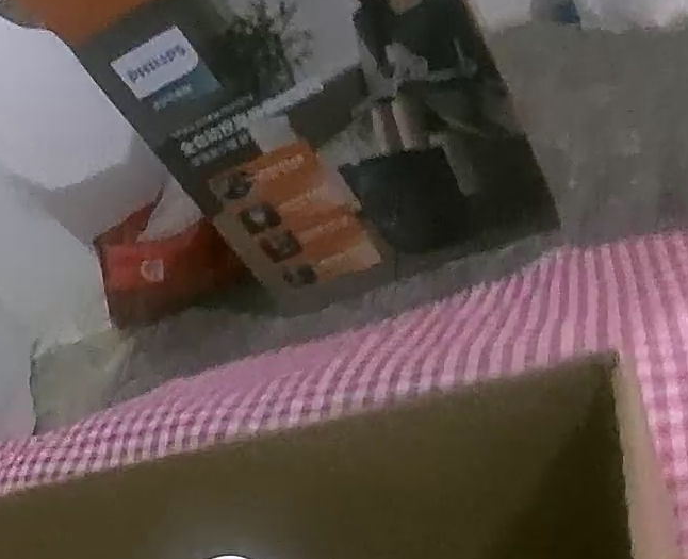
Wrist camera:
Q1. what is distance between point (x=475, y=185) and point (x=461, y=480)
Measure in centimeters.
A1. Approx. 83.8 cm.

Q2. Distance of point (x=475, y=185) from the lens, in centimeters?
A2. Approx. 99.6 cm.

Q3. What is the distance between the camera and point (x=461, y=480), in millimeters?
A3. Approx. 187 mm.

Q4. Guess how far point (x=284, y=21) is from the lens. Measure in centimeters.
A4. Approx. 85.0 cm.

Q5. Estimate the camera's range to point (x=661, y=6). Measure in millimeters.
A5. Approx. 1257 mm.

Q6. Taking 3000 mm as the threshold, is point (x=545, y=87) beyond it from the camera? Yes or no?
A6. No.

